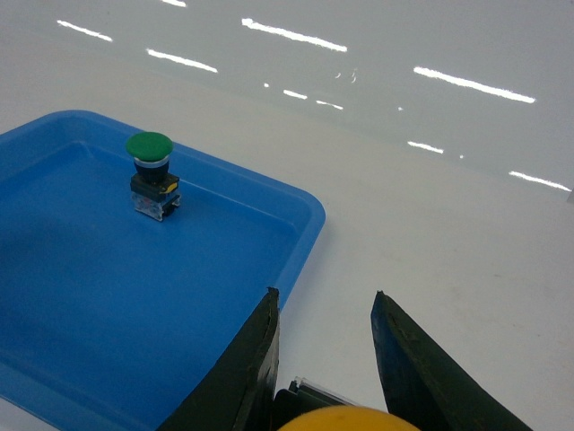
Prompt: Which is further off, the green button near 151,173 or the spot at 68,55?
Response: The spot at 68,55 is the farther one.

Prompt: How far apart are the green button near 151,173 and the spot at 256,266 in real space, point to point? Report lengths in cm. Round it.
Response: Estimated: 12 cm.

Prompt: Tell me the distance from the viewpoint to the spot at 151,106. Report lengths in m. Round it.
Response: Looks like 0.51 m.

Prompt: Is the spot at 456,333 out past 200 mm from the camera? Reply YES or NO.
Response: YES

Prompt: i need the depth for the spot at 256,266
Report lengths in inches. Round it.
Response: About 13 in from the camera.

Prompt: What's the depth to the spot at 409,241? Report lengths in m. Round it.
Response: Looks like 0.39 m.

